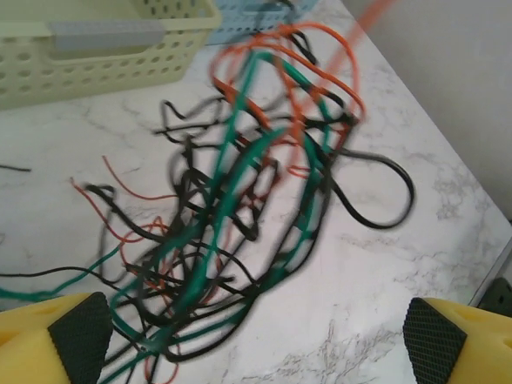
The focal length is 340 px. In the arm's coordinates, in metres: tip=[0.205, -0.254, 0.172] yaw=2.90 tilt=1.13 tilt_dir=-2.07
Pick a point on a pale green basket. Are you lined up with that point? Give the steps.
Pale green basket: at (45, 50)
Where the gripper would land if lowered straight down: (140, 369)
Gap right in the picture ≈ -0.106 m
Gap up in the picture ≈ 0.172 m
Picture right, in the arm's axes = (cos(yaw), sin(yaw)) = (cos(2.90), sin(2.90)) = (-0.971, 0.239)
Picture up, in the arm's axes = (-sin(yaw), cos(yaw)) = (-0.239, -0.971)
Move = gap right × picture right + gap up × picture up = -0.106 × (-0.971, 0.239) + 0.172 × (-0.239, -0.971) = (0.062, -0.192) m
Target = tip + move = (0.205, -0.254) + (0.062, -0.192) = (0.267, -0.446) m
Length of the move = √(0.062² + (-0.192)²) = 0.202 m
Lined up (within 0.02 m)? 0.202 ≥ 0.02, so no
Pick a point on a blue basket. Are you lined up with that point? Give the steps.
Blue basket: at (237, 23)
Where the gripper would land if lowered straight down: (140, 369)
Gap right in the picture ≈ 0.031 m
Gap up in the picture ≈ 0.351 m
Picture right, in the arm's axes = (cos(yaw), sin(yaw)) = (cos(2.90), sin(2.90)) = (-0.971, 0.239)
Picture up, in the arm's axes = (-sin(yaw), cos(yaw)) = (-0.239, -0.971)
Move = gap right × picture right + gap up × picture up = 0.031 × (-0.971, 0.239) + 0.351 × (-0.239, -0.971) = (-0.114, -0.333) m
Target = tip + move = (0.205, -0.254) + (-0.114, -0.333) = (0.091, -0.587) m
Length of the move = √((-0.114)² + (-0.333)²) = 0.352 m
Lined up (within 0.02 m)? 0.352 ≥ 0.02, so no
